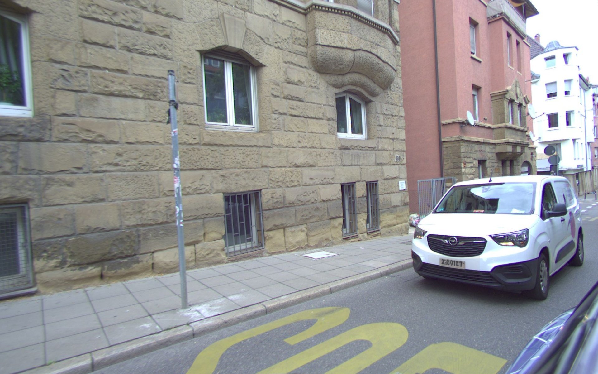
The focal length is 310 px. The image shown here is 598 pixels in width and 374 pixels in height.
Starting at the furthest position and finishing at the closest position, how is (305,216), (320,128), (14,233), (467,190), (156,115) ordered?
(320,128) > (305,216) > (467,190) > (156,115) > (14,233)

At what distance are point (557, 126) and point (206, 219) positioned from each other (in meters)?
41.2

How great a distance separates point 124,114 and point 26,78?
4.48 ft

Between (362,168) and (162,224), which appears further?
(362,168)

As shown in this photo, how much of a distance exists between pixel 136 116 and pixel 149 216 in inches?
66.3

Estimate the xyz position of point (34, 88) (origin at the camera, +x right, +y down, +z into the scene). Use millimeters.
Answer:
(-3885, -1354, 4609)

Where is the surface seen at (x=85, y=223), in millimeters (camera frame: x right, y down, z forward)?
(-3273, 597, 4830)

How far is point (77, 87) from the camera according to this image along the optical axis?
4.84 metres

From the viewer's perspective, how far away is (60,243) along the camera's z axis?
15.1ft

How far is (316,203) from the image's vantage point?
8.09m

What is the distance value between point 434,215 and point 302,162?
345 cm

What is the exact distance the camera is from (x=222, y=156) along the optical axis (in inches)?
253

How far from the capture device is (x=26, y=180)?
439cm

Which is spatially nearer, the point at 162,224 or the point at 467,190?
the point at 162,224

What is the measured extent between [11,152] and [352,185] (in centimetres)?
749

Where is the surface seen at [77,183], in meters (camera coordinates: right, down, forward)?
(-3.36, 0.00, 4.78)

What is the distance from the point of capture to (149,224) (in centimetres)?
547

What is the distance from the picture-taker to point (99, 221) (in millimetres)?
4941

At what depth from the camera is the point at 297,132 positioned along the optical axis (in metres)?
7.75

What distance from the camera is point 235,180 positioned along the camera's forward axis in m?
6.54

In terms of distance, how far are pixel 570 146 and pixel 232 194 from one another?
40.3m

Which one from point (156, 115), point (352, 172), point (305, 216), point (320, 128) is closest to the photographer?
point (156, 115)

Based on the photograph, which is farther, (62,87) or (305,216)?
(305,216)
